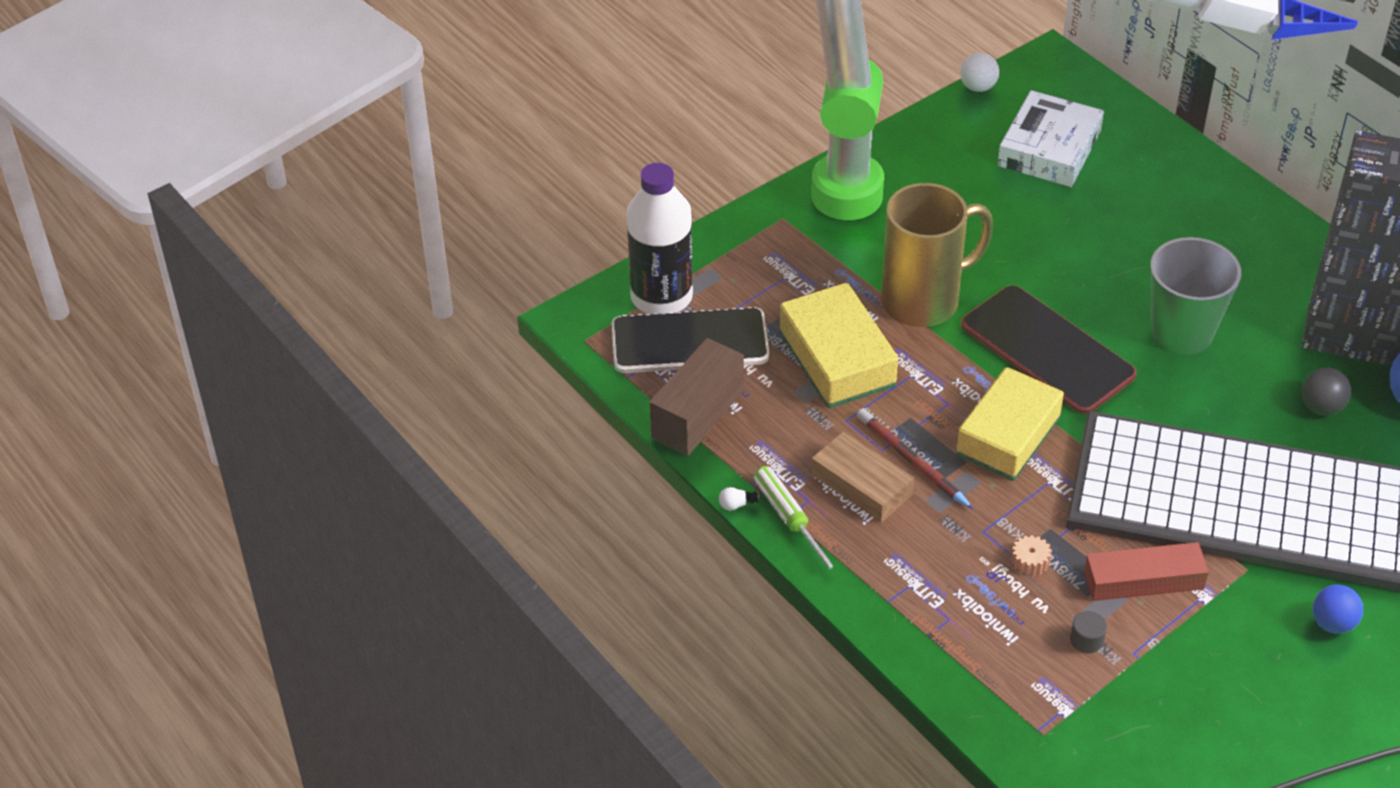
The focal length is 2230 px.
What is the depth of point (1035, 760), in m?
1.77
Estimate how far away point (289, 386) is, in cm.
167.3
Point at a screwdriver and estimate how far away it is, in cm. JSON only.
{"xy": [786, 506], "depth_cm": 192.0}
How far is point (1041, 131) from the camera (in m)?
2.23
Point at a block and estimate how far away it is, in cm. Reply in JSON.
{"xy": [697, 396], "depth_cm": 196.8}
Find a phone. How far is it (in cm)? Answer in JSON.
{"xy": [1048, 348], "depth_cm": 205.9}
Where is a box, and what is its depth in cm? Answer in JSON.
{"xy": [1050, 138], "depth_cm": 222.6}
